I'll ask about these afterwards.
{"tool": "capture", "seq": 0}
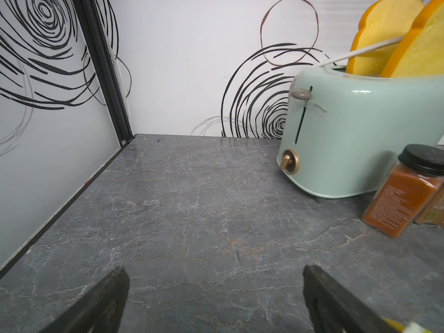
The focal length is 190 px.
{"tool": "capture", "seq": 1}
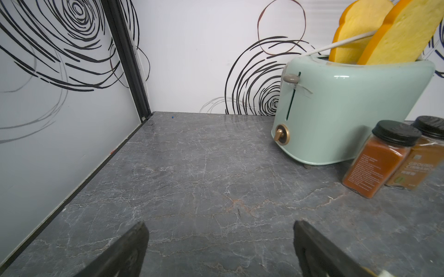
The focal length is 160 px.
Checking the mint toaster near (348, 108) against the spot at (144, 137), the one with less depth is the mint toaster near (348, 108).
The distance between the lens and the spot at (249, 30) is 15.4 inches.
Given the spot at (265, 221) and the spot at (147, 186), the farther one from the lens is the spot at (147, 186).
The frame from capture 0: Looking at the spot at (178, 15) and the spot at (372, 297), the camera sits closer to the spot at (372, 297).
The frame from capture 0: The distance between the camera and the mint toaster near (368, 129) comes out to 8.8 inches.
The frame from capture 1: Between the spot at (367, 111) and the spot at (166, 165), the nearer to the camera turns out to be the spot at (367, 111).
